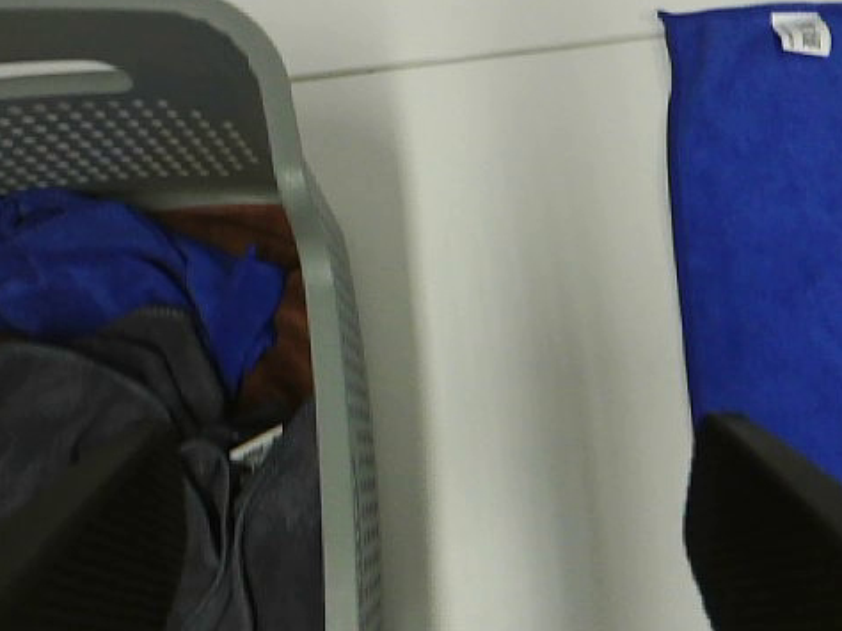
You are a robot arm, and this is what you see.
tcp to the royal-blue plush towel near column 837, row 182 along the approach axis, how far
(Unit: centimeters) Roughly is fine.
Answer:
roughly 34 cm
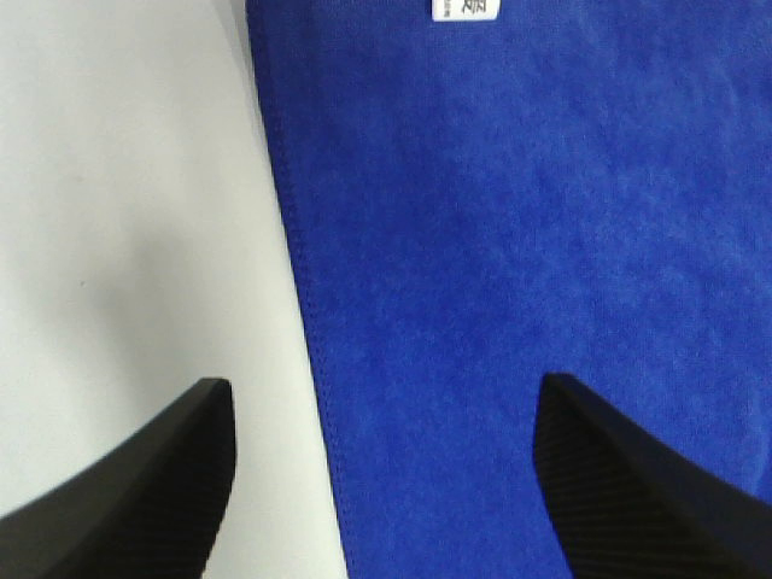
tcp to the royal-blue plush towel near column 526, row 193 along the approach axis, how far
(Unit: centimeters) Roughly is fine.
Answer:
roughly 12 cm
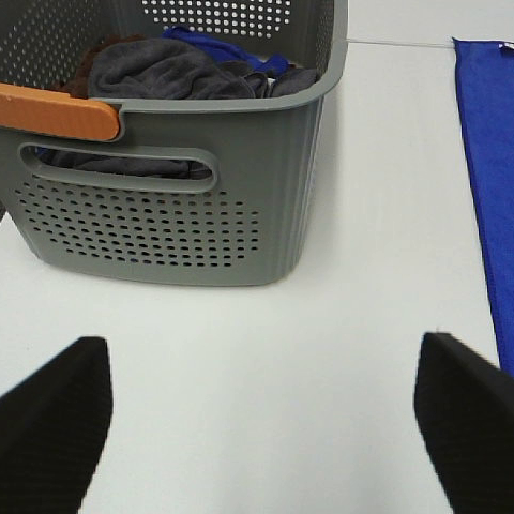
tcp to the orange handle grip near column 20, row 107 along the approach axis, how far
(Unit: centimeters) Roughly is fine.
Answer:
roughly 19 cm
